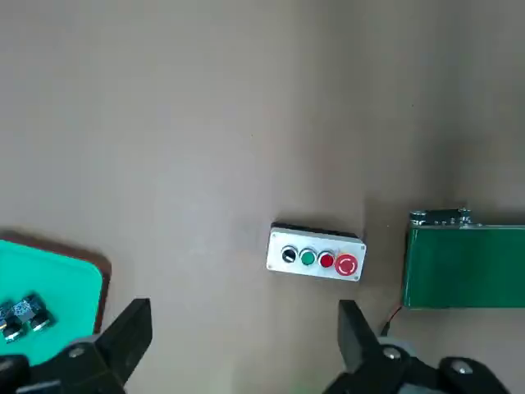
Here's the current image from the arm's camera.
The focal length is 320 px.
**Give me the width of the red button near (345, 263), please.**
38 millimetres

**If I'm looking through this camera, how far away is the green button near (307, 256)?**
554 millimetres

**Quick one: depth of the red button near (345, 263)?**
548 millimetres

